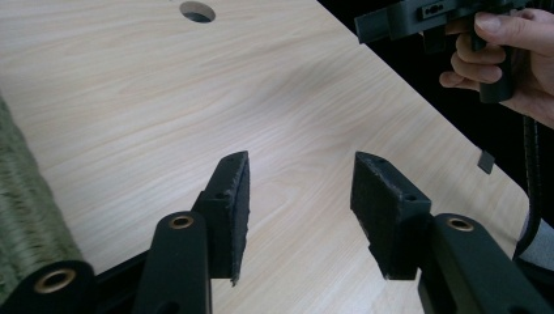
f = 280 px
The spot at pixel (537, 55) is seven inches above the table.
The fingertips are six inches off the table.
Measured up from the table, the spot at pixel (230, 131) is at zero inches.
